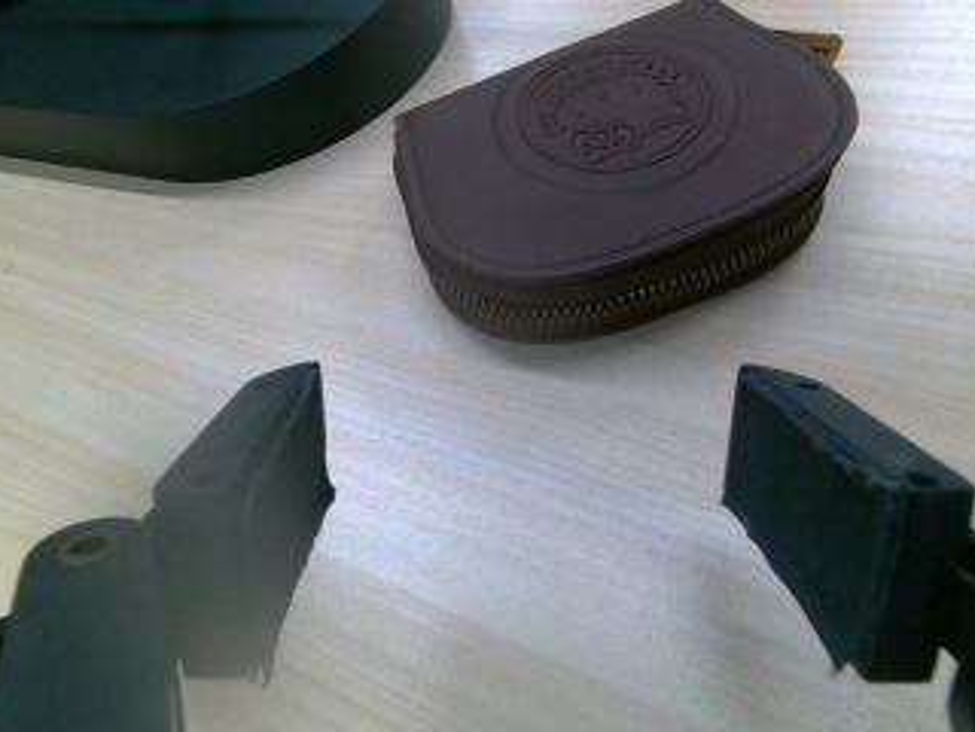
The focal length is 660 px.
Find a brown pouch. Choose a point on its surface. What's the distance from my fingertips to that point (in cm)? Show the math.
Where the fingertips would meet: pixel (520, 404), depth ≈ 11.2 cm
Brown pouch: pixel (613, 175), depth ≈ 15.6 cm
Forward = object depth - fingertip depth = 15.6 - 11.2 = 4.4 cm
Right of the fingertips ≈ 2.5 cm
Down from the fingertips ≈ -5.1 cm
Distance = sqrt(forward^2 + right^2 + down^2) = sqrt(4.4^2 + 2.5^2 + (-5.1)^2) = 7.2 cm
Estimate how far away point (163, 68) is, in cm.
28.3
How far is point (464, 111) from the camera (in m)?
0.180
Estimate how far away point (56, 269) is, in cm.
22.7
